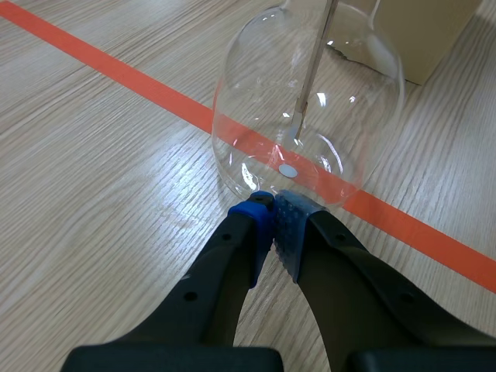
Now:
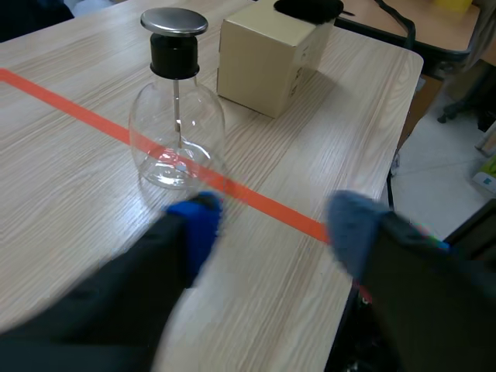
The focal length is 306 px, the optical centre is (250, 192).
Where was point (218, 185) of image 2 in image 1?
[356, 206]
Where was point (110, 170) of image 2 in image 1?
[172, 173]
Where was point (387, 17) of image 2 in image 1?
out of view
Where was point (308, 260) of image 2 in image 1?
out of view
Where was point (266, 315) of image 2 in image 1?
out of view
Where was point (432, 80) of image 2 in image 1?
out of view
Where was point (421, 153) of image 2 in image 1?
out of view
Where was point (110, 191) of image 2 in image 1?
[174, 215]
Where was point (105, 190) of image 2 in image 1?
[165, 212]
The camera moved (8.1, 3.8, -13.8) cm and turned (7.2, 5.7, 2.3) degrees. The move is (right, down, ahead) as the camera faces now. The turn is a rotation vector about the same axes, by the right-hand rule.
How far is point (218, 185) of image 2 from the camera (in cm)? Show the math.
Same point in image 1: (356, 206)
Lens distortion: small
With the camera's turn undone = (356, 206) rotated by (-7.2, -5.7, -2.3) degrees = (325, 240)
Shift in x = 325 − 218 = 107 px
Pixels from centre = 325 − 250 = 75 px
Depth = (focal length × move right − pixels from centre × move ahead) ÷ shift = (306 × 8.1 − 75 × (-13.8)) ÷ 107 = (2478.6 − (-1035)) ÷ 107 = 3513.6 ÷ 107 = 32.8 cm
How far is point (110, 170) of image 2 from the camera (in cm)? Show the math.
Same point in image 1: (172, 173)
Lens distortion: small
With the camera's turn undone = (172, 173) rotated by (-7.2, -5.7, -2.3) degrees = (139, 215)
Shift in y = 215 − 170 = 45 px
Pixels from centre = 215 − 192 = 23 px
Depth = (focal length × move down − pixels from centre × move ahead) ÷ shift = (306 × 3.8 − 23 × (-13.8)) ÷ 45 = (1162.8 − (-317.4)) ÷ 45 = 1480.2 ÷ 45 = 32.9 cm
